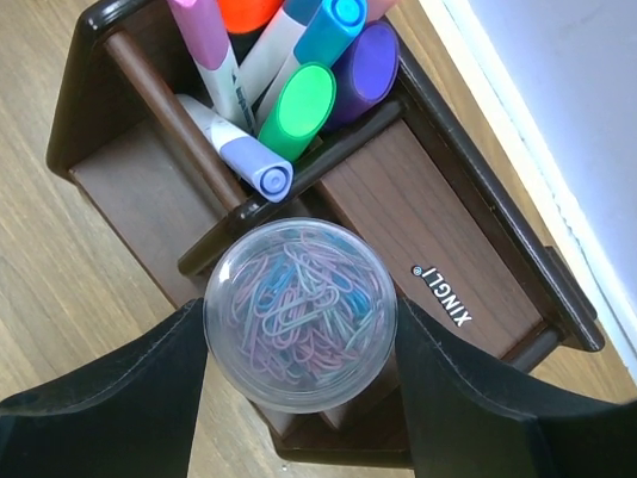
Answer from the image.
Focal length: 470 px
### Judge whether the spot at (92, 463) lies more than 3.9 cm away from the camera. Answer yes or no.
yes

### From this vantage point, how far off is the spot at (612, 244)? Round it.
I'd estimate 34 cm.

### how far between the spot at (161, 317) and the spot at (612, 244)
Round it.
I get 32 cm.

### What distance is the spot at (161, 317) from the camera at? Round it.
It's about 27 cm away.

